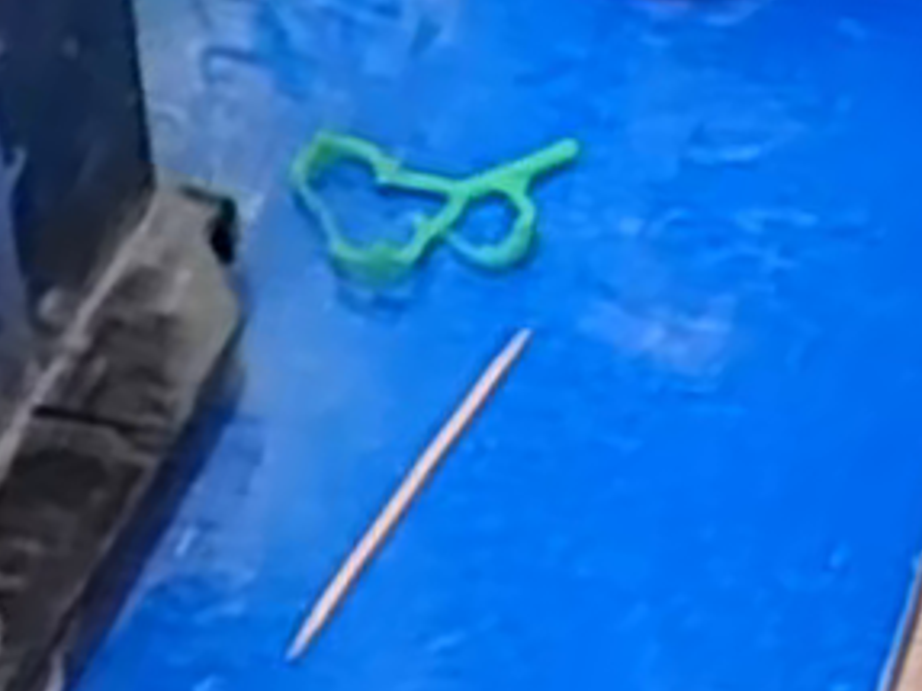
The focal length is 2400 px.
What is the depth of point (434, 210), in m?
0.341
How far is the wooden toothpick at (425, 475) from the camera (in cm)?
31.5
